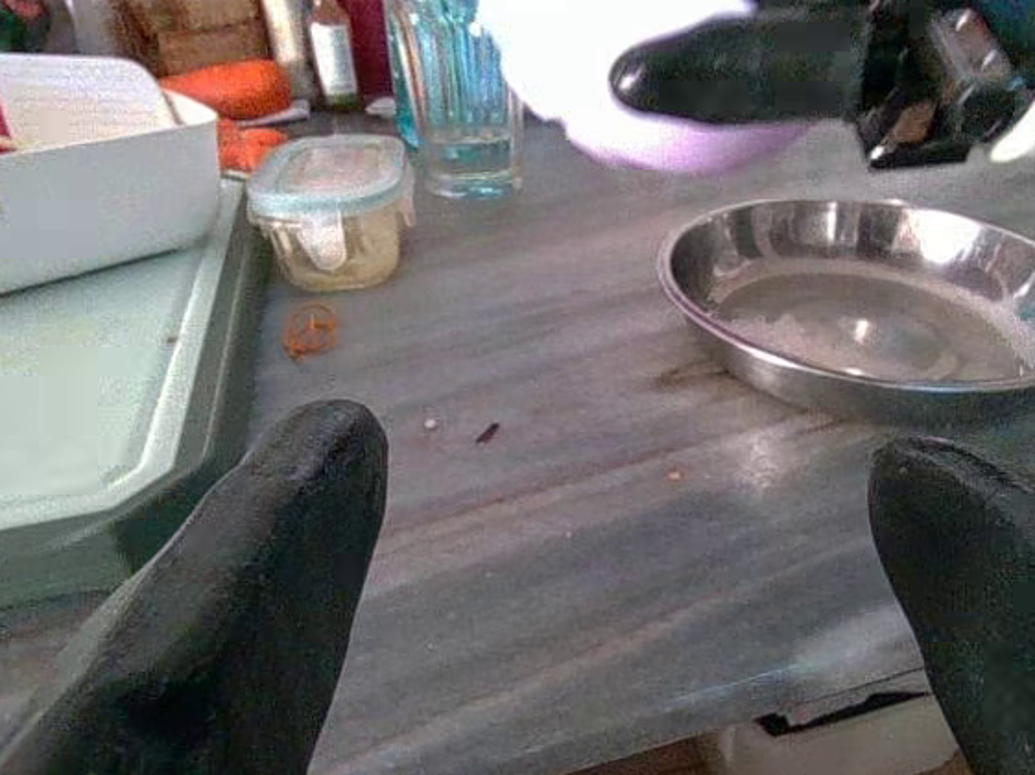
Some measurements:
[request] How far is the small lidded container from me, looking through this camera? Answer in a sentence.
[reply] The range from the camera to the small lidded container is 29.9 cm.
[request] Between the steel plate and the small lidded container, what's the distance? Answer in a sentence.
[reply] The Euclidean distance from the steel plate to the small lidded container measures 22.7 cm.
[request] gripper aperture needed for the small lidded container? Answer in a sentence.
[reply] The width of the small lidded container is 6.6 cm.
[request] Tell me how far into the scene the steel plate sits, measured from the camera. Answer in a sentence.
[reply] The distance from the camera to the steel plate is 29.4 cm.
